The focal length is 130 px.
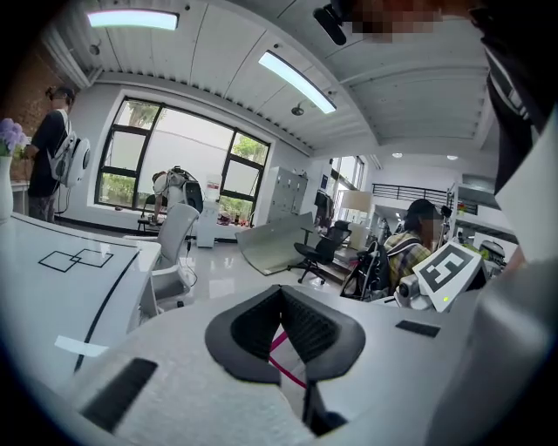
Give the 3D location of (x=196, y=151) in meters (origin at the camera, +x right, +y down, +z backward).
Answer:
(-1.706, -1.454, -2.287)

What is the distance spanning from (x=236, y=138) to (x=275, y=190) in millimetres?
1546

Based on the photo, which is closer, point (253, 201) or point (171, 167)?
point (171, 167)

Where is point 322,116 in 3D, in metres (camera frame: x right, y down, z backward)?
(0.830, -1.998, -2.046)

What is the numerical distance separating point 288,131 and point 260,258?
9.813 ft

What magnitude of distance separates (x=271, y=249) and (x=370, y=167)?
27.360 ft

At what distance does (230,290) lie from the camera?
1.297 metres

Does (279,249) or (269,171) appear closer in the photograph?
(279,249)

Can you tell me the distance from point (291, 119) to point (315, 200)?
2154 millimetres

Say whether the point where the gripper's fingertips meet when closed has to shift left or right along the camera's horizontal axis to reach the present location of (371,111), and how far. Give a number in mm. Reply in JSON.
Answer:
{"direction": "right", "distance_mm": 1518}

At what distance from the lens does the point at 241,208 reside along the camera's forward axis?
3.173 meters

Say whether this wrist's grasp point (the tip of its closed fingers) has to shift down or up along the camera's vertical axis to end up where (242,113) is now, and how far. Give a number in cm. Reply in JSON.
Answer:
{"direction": "up", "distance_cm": 227.0}

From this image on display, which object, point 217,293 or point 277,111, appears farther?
point 277,111

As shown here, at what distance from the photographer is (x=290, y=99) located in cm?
179.6

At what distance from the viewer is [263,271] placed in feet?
6.066

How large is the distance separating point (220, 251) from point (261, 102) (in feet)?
9.576

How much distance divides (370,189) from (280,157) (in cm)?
678.0

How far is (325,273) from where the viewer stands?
7.053ft

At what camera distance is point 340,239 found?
197.6 cm

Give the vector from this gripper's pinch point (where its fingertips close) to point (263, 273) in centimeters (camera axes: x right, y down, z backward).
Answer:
(-22.1, 71.2, -168.8)

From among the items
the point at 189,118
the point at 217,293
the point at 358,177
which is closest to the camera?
the point at 217,293

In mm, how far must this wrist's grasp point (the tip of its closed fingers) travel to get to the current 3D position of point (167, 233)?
1012

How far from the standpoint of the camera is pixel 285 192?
2.878m

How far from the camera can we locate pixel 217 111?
6.678ft

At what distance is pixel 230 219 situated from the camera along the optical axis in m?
2.795

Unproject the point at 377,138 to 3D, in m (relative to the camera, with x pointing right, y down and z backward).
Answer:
(1.883, -1.571, -1.919)

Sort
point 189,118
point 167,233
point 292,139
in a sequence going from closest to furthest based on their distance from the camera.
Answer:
point 167,233 → point 189,118 → point 292,139
